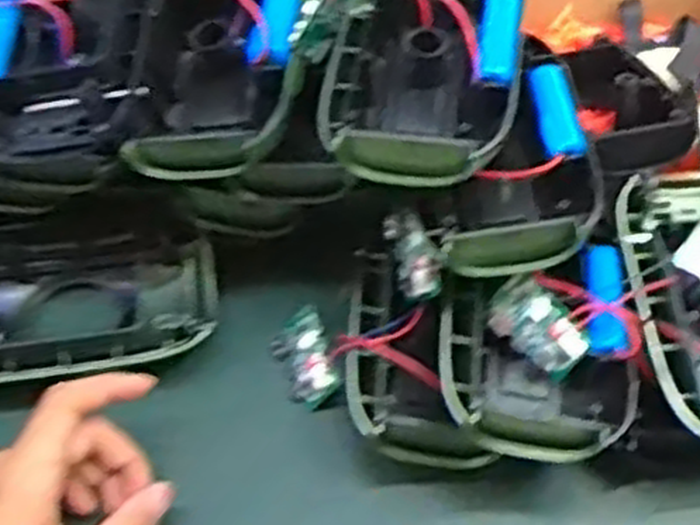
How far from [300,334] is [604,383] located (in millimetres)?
172

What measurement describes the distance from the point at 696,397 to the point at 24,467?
32.2 cm

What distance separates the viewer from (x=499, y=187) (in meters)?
0.525

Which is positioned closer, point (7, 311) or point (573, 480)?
point (573, 480)

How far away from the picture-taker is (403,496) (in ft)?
1.678

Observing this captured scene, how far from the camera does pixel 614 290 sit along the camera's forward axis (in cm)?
48.9

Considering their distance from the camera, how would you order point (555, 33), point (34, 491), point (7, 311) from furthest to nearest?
1. point (555, 33)
2. point (7, 311)
3. point (34, 491)

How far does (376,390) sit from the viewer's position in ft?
1.591

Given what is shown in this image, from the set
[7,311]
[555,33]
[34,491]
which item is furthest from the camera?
[555,33]

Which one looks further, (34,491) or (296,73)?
(296,73)

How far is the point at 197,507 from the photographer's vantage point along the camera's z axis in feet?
1.693

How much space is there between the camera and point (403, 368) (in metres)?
0.499

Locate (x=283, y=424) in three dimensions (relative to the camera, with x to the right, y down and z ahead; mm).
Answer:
(-36, 90, 535)

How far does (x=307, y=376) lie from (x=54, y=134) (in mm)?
185

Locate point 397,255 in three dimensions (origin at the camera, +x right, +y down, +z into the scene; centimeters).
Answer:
(2.7, -0.4, 53.6)

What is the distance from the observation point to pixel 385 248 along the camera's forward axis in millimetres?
549

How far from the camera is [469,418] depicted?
17.57 inches

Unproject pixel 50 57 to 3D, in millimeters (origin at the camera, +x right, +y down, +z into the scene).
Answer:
(-153, -106, 501)

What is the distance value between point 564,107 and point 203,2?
0.697 ft

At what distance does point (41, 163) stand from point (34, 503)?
0.178m

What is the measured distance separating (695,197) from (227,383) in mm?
293

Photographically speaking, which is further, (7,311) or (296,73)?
(7,311)

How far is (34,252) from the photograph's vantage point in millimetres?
583
